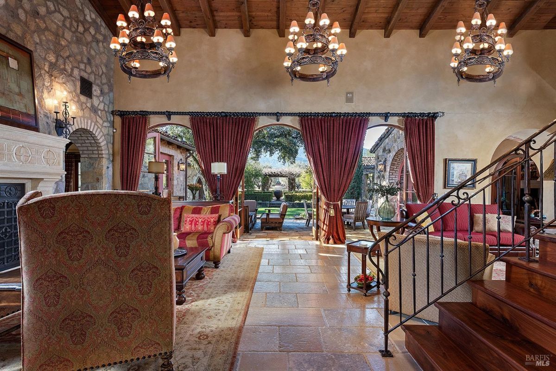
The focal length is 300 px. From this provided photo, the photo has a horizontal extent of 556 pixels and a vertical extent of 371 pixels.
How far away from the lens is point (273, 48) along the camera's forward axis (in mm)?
6293

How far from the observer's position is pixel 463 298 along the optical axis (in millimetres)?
2441

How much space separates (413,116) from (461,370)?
5359 millimetres

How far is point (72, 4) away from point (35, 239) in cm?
528

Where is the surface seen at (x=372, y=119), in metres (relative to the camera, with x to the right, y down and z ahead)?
(1.99, -1.37, 6.24)

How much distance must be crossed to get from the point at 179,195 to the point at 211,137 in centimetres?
511

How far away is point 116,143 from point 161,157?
100 inches

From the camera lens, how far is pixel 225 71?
627cm

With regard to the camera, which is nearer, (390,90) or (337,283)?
(337,283)

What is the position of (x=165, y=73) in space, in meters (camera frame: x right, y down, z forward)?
(-1.49, -1.48, 3.93)

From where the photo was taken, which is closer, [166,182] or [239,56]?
[239,56]

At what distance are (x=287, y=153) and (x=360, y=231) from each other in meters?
6.00

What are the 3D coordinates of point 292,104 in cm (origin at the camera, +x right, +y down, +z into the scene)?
(30, -170, 623)

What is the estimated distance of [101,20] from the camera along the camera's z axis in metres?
5.79

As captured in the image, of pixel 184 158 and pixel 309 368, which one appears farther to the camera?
pixel 184 158

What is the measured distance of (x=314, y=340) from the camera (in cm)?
232

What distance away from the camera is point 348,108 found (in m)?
6.22

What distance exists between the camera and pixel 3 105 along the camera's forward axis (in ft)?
11.8

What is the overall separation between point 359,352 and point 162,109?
576 cm

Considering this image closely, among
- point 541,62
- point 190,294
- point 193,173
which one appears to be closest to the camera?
point 190,294

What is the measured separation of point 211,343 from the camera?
7.46ft

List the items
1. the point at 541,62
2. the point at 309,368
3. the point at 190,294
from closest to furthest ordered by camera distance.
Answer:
the point at 309,368
the point at 190,294
the point at 541,62

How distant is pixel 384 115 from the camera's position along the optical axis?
20.1 feet
